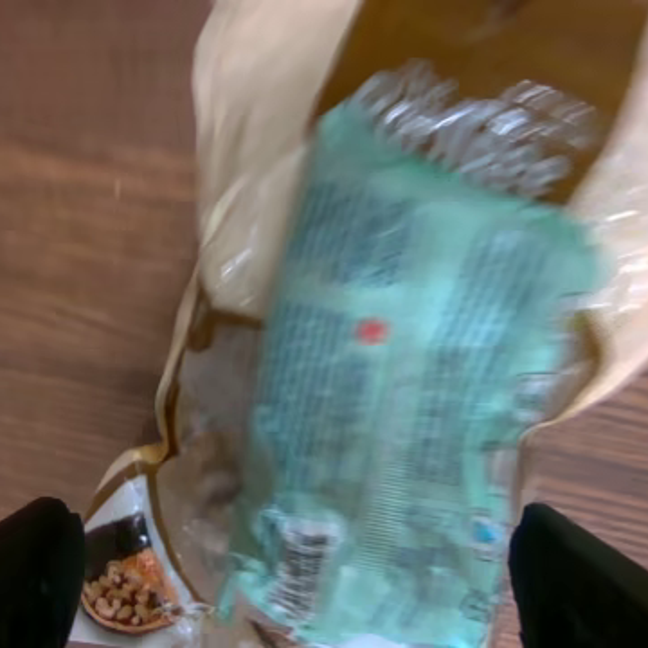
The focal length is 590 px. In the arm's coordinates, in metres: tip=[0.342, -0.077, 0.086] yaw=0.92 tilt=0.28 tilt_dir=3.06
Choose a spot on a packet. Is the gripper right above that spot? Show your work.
Packet: at (623, 72)
Where the gripper would land: (330, 365)
Error right in the image ≈ 0.075 m
Error up in the image ≈ 0.086 m
Image right, in the arm's axes = (cos(yaw), sin(yaw)) = (cos(0.92), sin(0.92)) = (0.606, 0.796)
Image up, in the arm's axes = (-sin(yaw), cos(yaw)) = (-0.796, 0.606)
Move = error right * image right + error up * image up = 0.075 * (0.606, 0.796) + 0.086 * (-0.796, 0.606) = (-0.023, 0.112) m
New position = tip + move = (0.342, -0.077) + (-0.023, 0.112) = (0.319, 0.035) m
Length of the move = sqrt((-0.023)^2 + 0.112^2) = 0.114 m
Lined up (within 0.02 m)? 0.114 >= 0.02, so no
